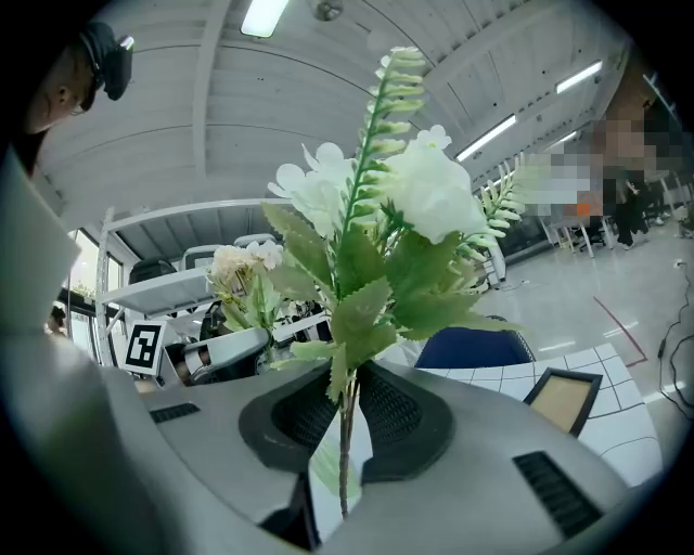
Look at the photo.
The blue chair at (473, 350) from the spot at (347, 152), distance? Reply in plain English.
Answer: Looks like 2.58 m.
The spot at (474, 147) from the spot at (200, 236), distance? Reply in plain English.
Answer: Looks like 3.55 m.
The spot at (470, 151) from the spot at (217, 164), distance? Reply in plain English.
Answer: Looks like 3.43 m.
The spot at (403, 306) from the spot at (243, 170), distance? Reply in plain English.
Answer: Looks like 2.30 m.
